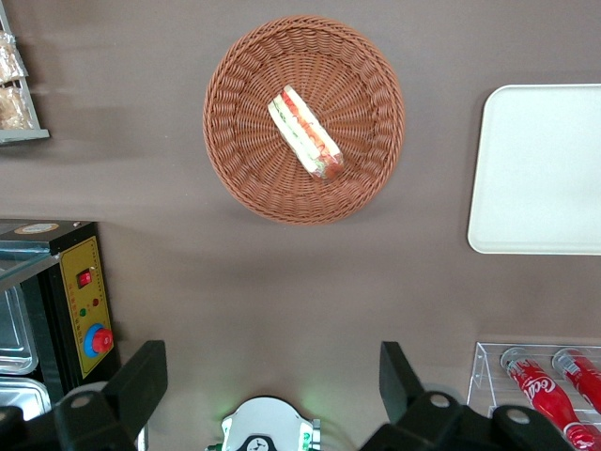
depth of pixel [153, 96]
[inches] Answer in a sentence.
Seen from the camera, pixel [153, 96] lies at a depth of 22.8 inches.
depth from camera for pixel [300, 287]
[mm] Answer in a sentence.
The z-distance from the camera to pixel [300, 287] is 660 millimeters.
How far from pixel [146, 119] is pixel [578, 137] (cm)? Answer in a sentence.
Pixel [578, 137] and pixel [146, 119] sit about 67.9 centimeters from each other.
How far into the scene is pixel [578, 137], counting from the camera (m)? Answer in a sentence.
From where the picture was taken, pixel [578, 137] is about 0.552 meters away.
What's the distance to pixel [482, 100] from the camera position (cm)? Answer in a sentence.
The range from the camera to pixel [482, 100] is 54.7 centimeters.
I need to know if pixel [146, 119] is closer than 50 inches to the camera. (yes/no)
yes
